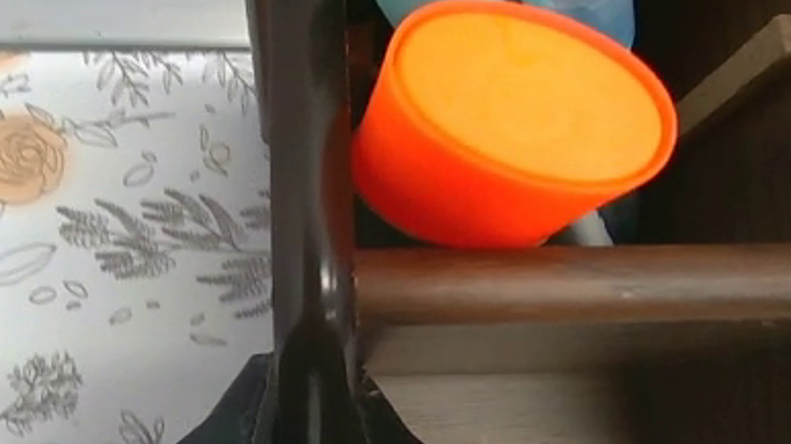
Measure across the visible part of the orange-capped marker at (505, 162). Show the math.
Real size ≈ 3.4 cm
Opposite edges: (475, 246), (560, 18)
Size in the image = sqrt((560 - 475)^2 + (246 - 18)^2) = 243 px
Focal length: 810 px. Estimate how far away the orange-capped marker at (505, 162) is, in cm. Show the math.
Depth = focal length * real size / size in the image = 810 * 3.4 / 243 = 11.3 cm
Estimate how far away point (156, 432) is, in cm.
20.8
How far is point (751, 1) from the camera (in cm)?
14.6
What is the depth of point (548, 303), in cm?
11.4
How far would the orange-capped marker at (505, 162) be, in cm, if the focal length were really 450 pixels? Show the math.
Depth = focal length * real size / size in the image = 450 * 3.4 / 243 = 6.3 cm
